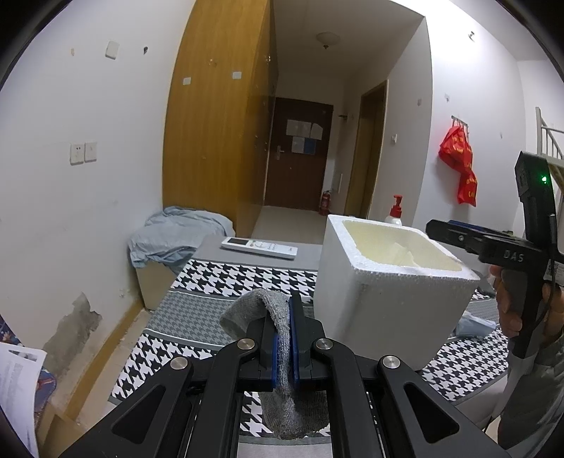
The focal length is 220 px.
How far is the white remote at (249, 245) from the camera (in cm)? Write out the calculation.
Actual size ≈ 18.9 cm
Edge pixels: (223, 241), (296, 253)
Size in the image = √((296 − 223)² + (253 − 241)²) = 74 px
Distance = focal length × actual size / size in the image = 220 × 18.9 / 74 = 56.2 cm
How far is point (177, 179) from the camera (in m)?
1.360
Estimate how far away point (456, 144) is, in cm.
103.9
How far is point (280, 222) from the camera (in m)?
3.192
